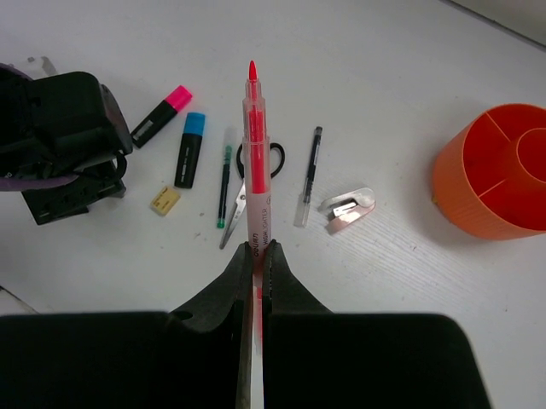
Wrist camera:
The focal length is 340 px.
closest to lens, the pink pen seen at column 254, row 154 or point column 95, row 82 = pink pen seen at column 254, row 154
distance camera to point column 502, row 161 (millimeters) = 356
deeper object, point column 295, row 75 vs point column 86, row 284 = point column 295, row 75
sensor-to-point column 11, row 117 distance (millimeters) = 219
